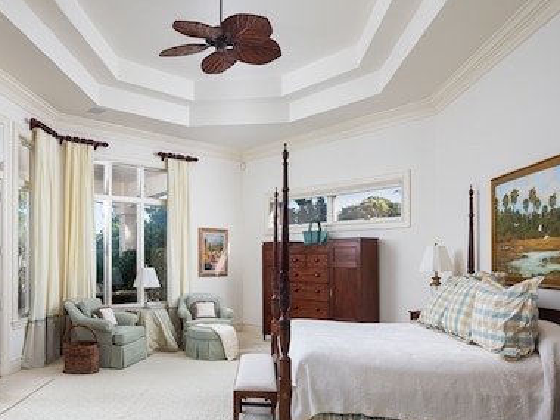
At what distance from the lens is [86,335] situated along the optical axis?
574 centimetres

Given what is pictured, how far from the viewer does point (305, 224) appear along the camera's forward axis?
8.14 meters

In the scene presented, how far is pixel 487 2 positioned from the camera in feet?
14.0

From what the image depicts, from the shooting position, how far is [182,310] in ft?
23.2

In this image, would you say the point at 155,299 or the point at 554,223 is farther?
the point at 155,299

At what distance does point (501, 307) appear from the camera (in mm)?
3615

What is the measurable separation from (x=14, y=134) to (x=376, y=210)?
16.8ft

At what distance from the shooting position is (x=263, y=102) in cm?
730

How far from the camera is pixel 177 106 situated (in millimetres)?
7137

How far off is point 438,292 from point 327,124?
3.64 metres

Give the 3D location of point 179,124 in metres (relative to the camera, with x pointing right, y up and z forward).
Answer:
(-1.58, 1.32, 7.19)

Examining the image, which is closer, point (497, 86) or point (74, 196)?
point (497, 86)

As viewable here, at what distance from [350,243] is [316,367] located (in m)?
3.62

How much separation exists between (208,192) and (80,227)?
2.62 meters

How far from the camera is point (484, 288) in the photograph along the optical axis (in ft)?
13.2

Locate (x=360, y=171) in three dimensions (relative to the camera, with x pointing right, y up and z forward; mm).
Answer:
(1174, 570, 7443)

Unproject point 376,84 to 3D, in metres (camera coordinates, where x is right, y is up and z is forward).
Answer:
(1.18, 1.58, 6.31)

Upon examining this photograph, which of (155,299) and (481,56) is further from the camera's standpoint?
(155,299)

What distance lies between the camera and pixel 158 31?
211 inches

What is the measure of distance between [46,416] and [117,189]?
13.6 feet

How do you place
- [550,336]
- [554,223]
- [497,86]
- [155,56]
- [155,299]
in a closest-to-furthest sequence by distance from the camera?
[550,336] < [554,223] < [497,86] < [155,56] < [155,299]

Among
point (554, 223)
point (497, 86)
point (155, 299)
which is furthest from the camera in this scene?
point (155, 299)

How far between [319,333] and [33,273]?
3.88 m
